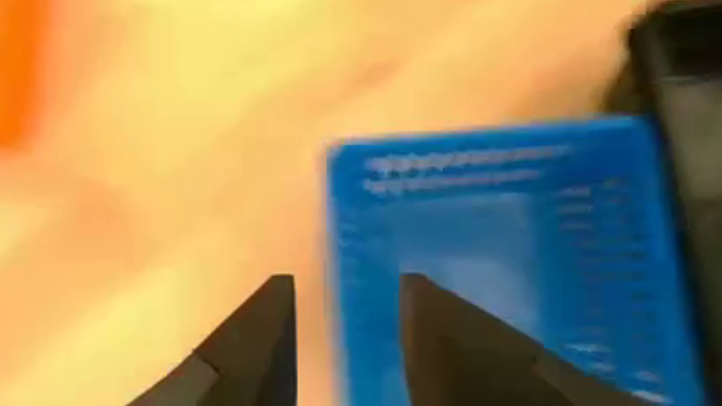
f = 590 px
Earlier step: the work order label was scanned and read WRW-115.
> Distance between the surface at <528, 252> and the blue basket at pixel <514, 301> please
2.2 centimetres
> Estimate the distance that separates the surface at <260, 0> and the surface at <126, 29>.
6.4 centimetres
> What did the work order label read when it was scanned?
The work order label read WRW-115.
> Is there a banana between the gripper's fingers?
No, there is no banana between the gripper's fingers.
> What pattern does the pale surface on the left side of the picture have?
It has blurry diagonal streaks in lighter and darker tones.
> With the surface at <581, 377> as zero, what's the depth of the surface at <118, 100>?
18.5 centimetres
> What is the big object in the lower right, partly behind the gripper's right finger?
a blue plastic basket
> Which is closer: the surface at <655, 278>, the blue basket at pixel <514, 301>?
The surface at <655, 278>
